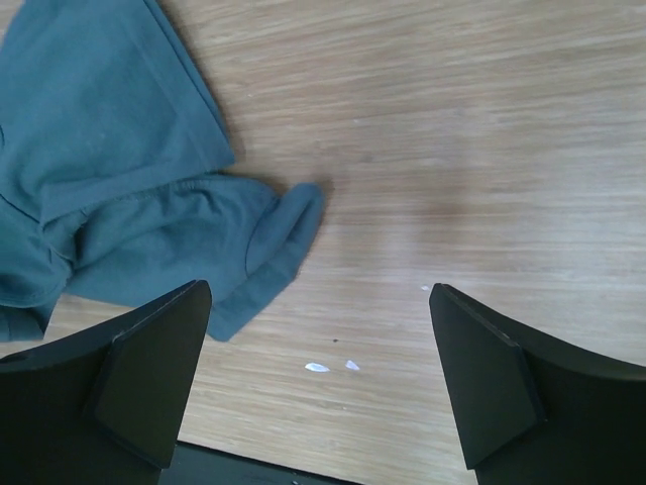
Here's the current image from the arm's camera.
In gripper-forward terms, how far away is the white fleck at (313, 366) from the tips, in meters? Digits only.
0.037

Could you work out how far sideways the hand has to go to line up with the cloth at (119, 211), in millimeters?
142 to the left

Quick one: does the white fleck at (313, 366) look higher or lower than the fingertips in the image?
lower

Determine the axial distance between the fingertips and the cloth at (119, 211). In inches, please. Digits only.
4.4

